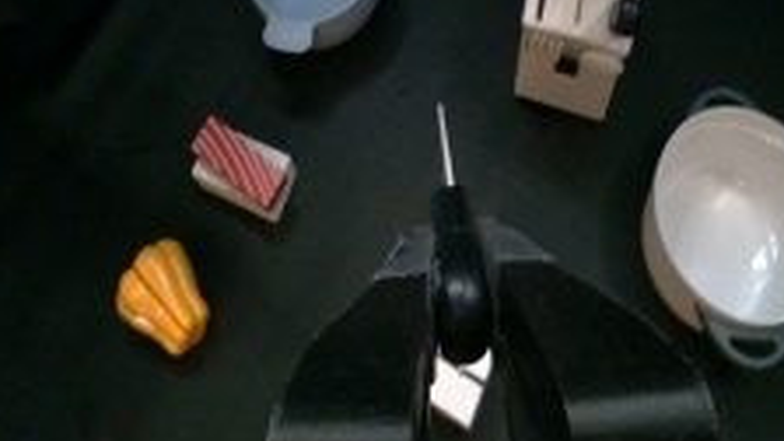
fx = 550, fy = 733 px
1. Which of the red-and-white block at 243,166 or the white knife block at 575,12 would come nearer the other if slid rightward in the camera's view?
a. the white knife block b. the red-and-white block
b. the red-and-white block
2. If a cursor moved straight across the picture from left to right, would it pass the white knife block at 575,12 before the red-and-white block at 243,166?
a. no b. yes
a. no
